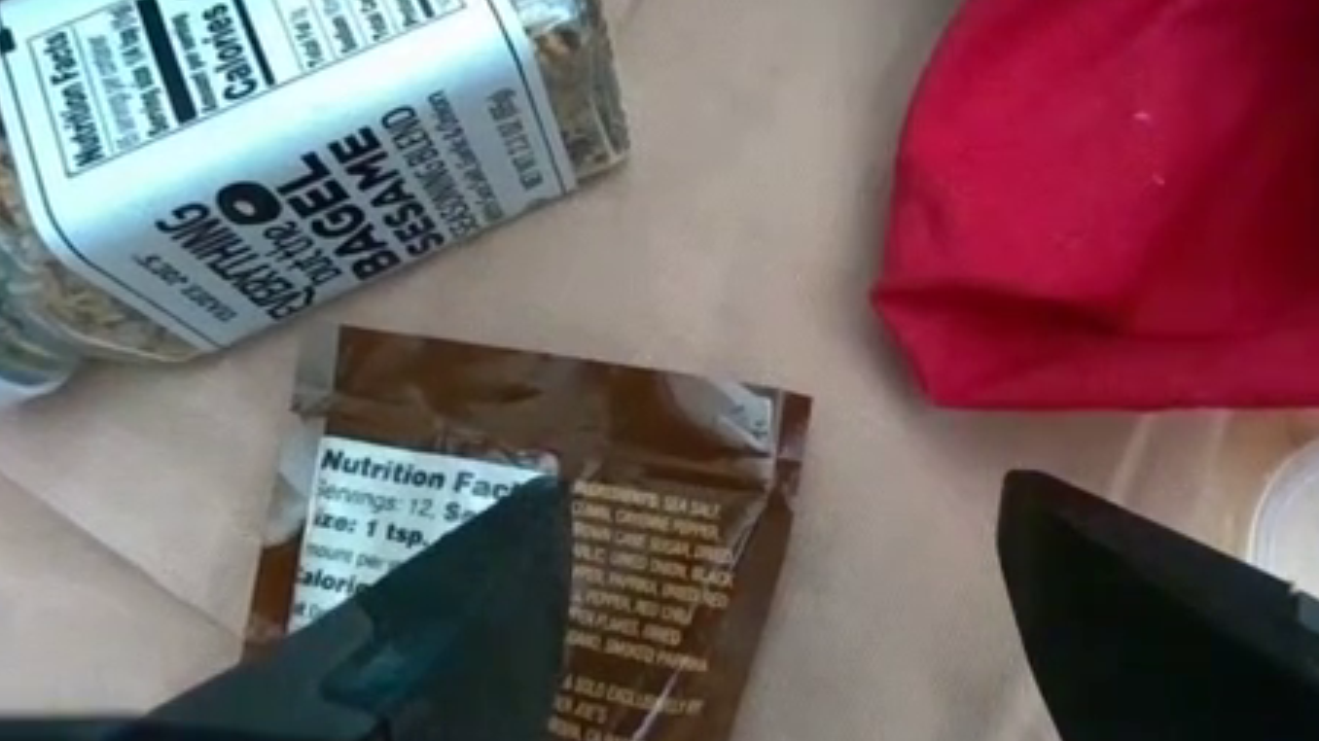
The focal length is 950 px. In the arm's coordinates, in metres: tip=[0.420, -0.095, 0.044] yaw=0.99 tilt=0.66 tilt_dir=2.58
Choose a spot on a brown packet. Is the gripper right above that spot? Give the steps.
Brown packet: at (649, 599)
Spot straight below the gripper: (769, 547)
Gap right in the image ≈ -0.017 m
Gap up in the image ≈ -0.007 m
Image right, in the arm's axes = (cos(yaw), sin(yaw)) = (cos(0.99), sin(0.99)) = (0.549, 0.836)
Image up, in the arm's axes = (-sin(yaw), cos(yaw)) = (-0.836, 0.549)
Move = gap right × image right + gap up × image up = -0.017 × (0.549, 0.836) + (-0.007) × (-0.836, 0.549) = (-0.003, -0.018) m
Target = tip + move = (0.420, -0.095) + (-0.003, -0.018) = (0.417, -0.113) m
Length of the move = √((-0.003)² + (-0.018)²) = 0.018 m
Lined up (within 0.02 m)? 0.018 < 0.02, so yes
